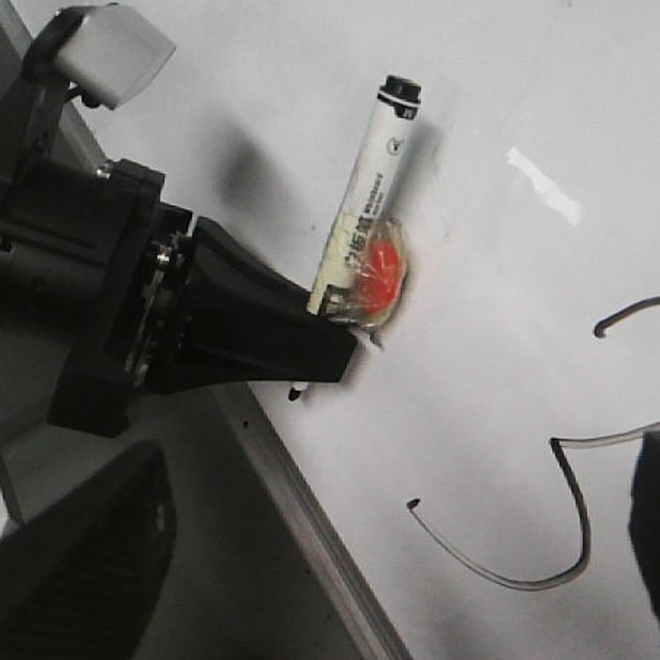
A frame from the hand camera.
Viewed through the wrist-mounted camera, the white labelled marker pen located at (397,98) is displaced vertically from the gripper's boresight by 1.9 inches up.
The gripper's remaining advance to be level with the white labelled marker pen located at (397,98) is 6.3 inches.
